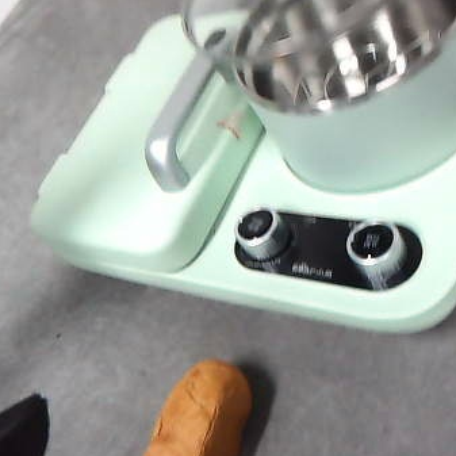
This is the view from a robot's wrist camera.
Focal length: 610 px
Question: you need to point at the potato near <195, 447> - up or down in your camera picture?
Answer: Down

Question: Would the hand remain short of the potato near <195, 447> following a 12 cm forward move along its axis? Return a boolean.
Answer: True

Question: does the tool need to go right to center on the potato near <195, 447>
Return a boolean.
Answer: False

